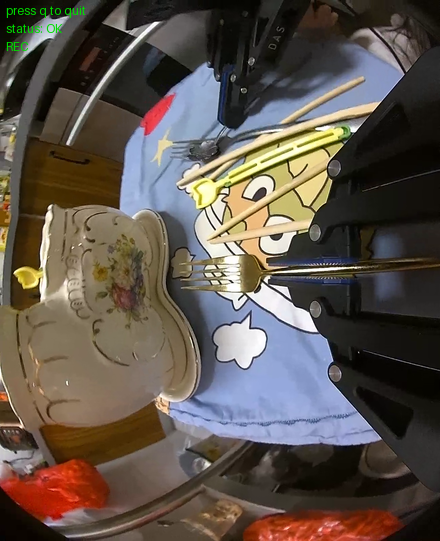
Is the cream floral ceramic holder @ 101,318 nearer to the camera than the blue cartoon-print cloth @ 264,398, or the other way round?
cream floral ceramic holder

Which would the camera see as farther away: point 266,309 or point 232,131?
point 232,131

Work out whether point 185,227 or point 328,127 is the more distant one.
point 185,227

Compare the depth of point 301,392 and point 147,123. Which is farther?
point 147,123

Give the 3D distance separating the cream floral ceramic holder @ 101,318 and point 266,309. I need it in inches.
4.1

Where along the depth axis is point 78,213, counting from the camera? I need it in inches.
4.8

